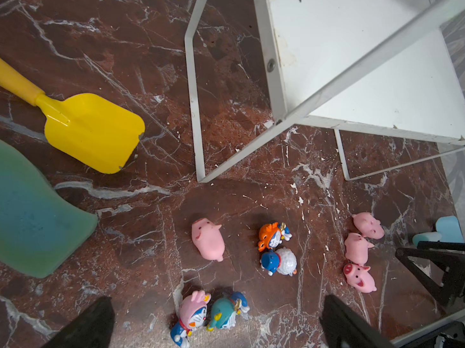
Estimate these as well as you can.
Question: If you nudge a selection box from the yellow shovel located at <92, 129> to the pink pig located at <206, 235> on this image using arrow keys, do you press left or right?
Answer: right

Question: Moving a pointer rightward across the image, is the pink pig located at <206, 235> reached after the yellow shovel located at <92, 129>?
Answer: yes

